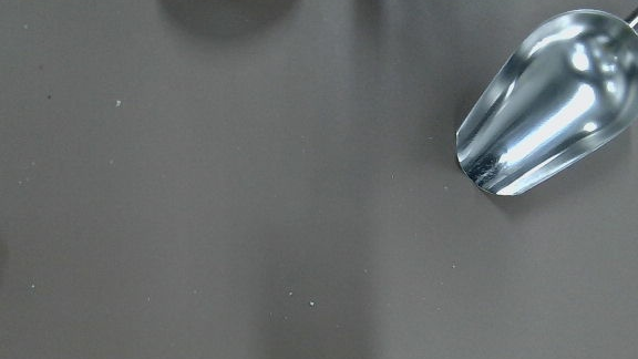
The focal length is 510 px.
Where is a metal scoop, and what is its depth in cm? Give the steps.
Location: (574, 83)
Opposite edges: (542, 25), (634, 118)
Size in the image = √((634 − 542)² + (118 − 25)²) = 131 px
Physical size ≈ 9.5 cm
Depth = focal length × physical size ÷ size in the image = 510 × 9.5 ÷ 131 = 37.0 cm
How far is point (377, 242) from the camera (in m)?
0.419
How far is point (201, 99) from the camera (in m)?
0.446
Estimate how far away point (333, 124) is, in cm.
43.0
